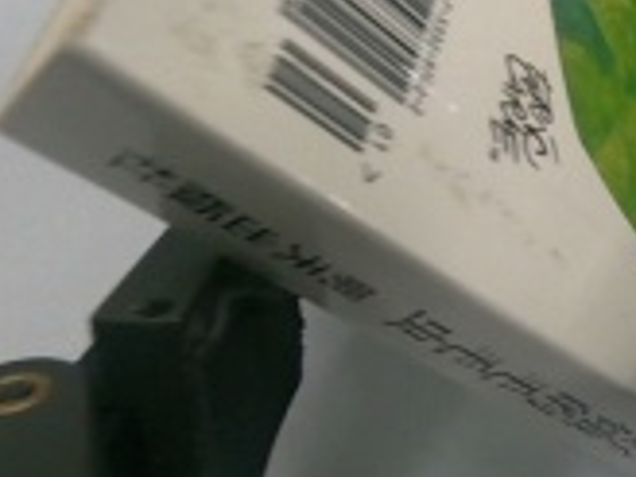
The spot at pixel <5, 17> sits 6 inches from the camera.
From the lens, the book at <513, 71> is about 3 inches away.
The estimated depth of the spot at pixel <486, 52> from the camera is 3 inches.
As far as I can tell, the spot at pixel <370, 13> is 3 inches from the camera.
The spot at pixel <102, 168> sits 3 inches from the camera.
